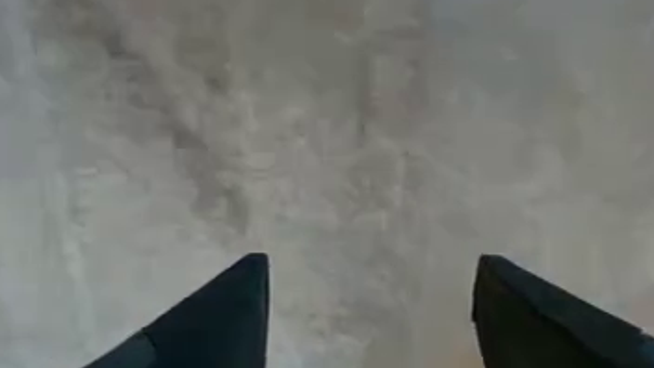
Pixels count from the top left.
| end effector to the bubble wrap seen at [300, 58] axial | 4.4 cm. |
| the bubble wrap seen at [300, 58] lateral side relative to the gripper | Left. |
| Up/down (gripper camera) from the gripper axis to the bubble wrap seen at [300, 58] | Up. |
